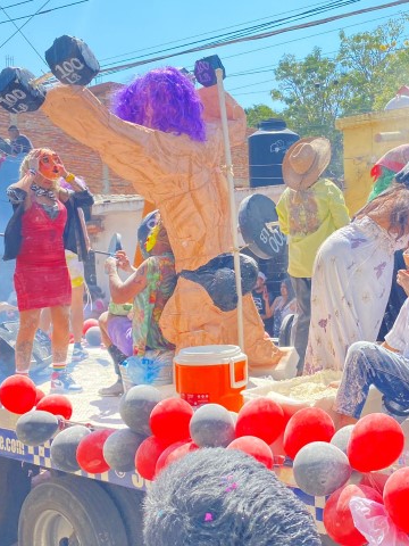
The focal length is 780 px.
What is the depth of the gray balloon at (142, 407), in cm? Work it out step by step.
Edges: (149, 385), (133, 431)
Real span ≈ 19.5 cm
Span in pixels = √((149 − 133)² + (431 − 385)²) = 49 px
Distance = focal length × real span / span in pixels = 780 × 19.5 / 49 = 310.4 cm
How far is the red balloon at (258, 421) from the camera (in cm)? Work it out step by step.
Edges: (238, 413), (285, 426)
Real span ≈ 17.9 cm
Span in pixels = √((285 − 238)² + (426 − 413)²) = 49 px
Distance = focal length × real span / span in pixels = 780 × 17.9 / 49 = 284.9 cm
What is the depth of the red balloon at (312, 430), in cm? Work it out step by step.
Edges: (283, 446), (333, 422)
Real span ≈ 19.0 cm
Span in pixels = √((333 − 283)² + (446 − 422)²) = 55 px
Distance = focal length × real span / span in pixels = 780 × 19.0 / 55 = 269.5 cm
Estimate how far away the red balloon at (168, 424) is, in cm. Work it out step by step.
Edges: (169, 397), (169, 444)
Real span ≈ 18.0 cm
Span in pixels = 444 − 397 = 47 px
Distance = focal length × real span / span in pixels = 780 × 18.0 / 47 = 298.7 cm
